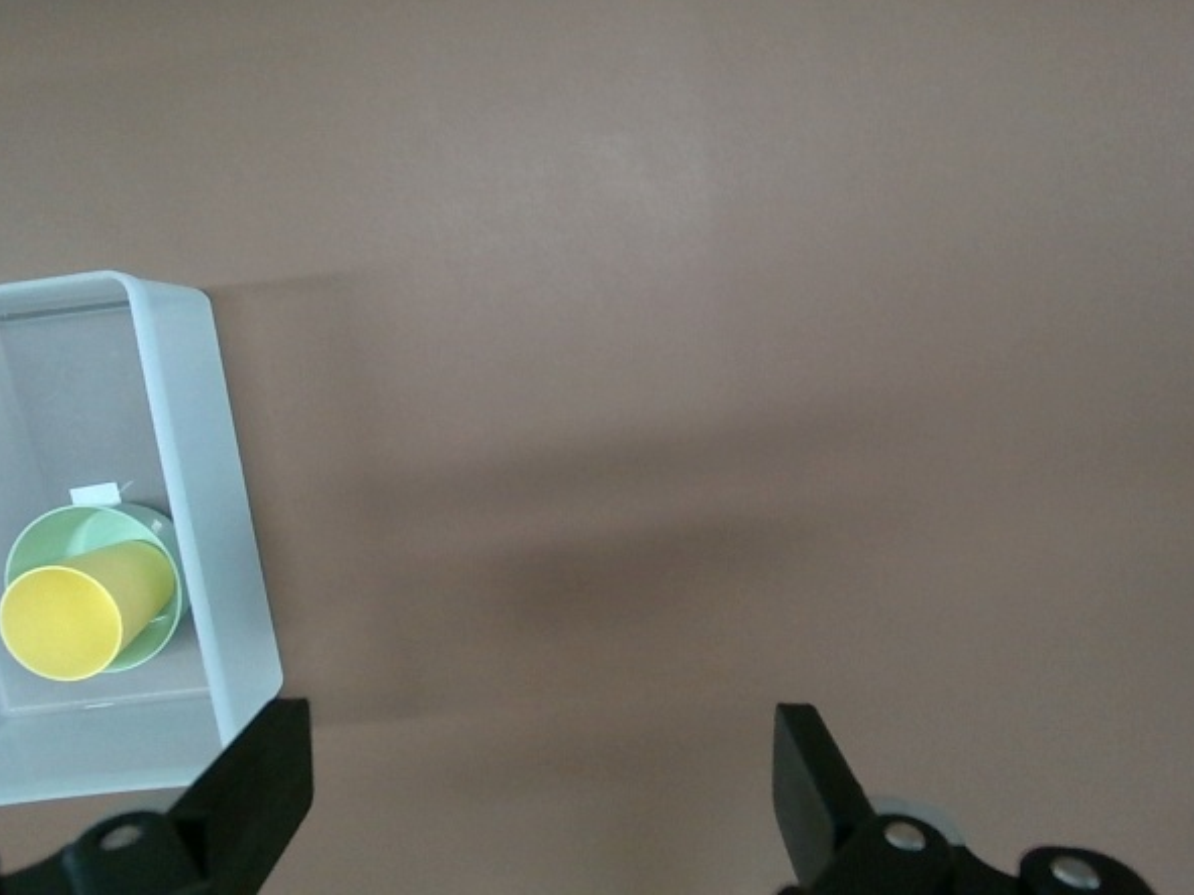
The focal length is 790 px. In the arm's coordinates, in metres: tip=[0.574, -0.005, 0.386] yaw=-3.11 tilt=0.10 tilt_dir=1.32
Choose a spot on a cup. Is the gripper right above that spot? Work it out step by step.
Cup: at (75, 611)
Where the gripper would land: (597, 402)
Error right in the picture ≈ -0.313 m
Error up in the picture ≈ -0.104 m
Picture right, in the arm's axes = (cos(yaw), sin(yaw)) = (cos(-3.11), sin(-3.11)) = (-1.000, -0.032)
Picture up, in the arm's axes = (-sin(yaw), cos(yaw)) = (0.032, -1.000)
Move = error right × picture right + error up × picture up = -0.313 × (-1.000, -0.032) + (-0.104) × (0.032, -1.000) = (0.310, 0.114) m
Goal = tip + move = (0.574, -0.005) + (0.310, 0.114) = (0.884, 0.109) m
Distance to move = √(0.310² + 0.114²) = 0.330 m
Lined up (within 0.02 m)? 0.330 ≥ 0.02, so no
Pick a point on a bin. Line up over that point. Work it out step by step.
Bin: at (194, 473)
Where the gripper would land: (597, 402)
Error right in the picture ≈ -0.252 m
Error up in the picture ≈ -0.029 m
Picture right, in the arm's axes = (cos(yaw), sin(yaw)) = (cos(-3.11), sin(-3.11)) = (-1.000, -0.032)
Picture up, in the arm's axes = (-sin(yaw), cos(yaw)) = (0.032, -1.000)
Move = error right × picture right + error up × picture up = -0.252 × (-1.000, -0.032) + (-0.029) × (0.032, -1.000) = (0.251, 0.037) m
Goal = tip + move = (0.574, -0.005) + (0.251, 0.037) = (0.825, 0.032) m
Distance to move = √(0.251² + 0.037²) = 0.254 m
Already lined up (within 0.02 m)? 0.254 ≥ 0.02, so no
